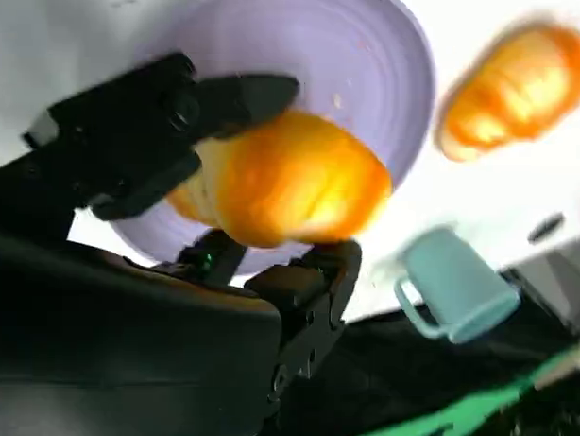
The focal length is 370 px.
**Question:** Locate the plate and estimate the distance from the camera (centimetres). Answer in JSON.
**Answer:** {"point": [365, 61], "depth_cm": 20.4}

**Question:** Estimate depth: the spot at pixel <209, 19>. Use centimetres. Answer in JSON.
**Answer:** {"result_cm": 16.3}

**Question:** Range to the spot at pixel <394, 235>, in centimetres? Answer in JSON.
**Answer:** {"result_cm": 36.0}

